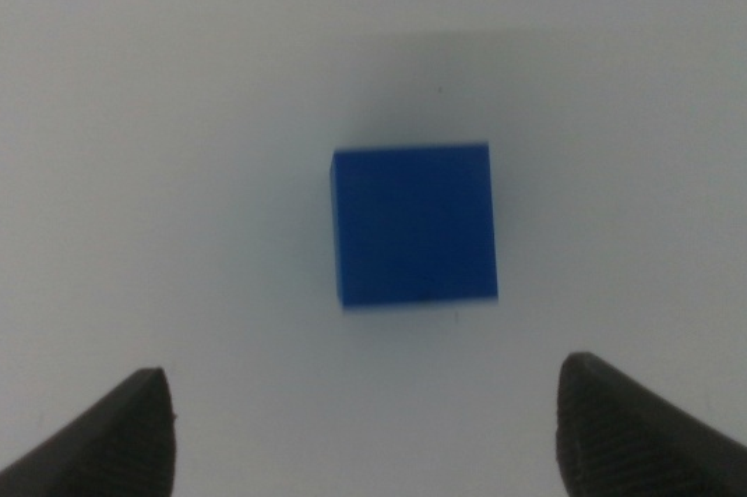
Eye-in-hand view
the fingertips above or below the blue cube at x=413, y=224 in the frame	below
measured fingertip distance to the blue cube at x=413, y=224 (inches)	3.6
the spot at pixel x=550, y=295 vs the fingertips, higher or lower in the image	higher
